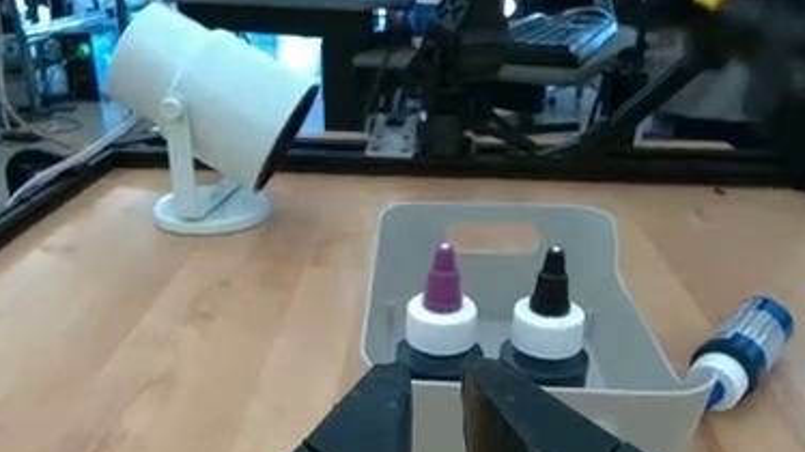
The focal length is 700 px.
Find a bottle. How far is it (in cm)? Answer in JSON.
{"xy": [543, 347], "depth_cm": 26.8}
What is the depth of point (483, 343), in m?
0.437
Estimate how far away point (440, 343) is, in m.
0.266
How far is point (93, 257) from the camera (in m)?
0.566
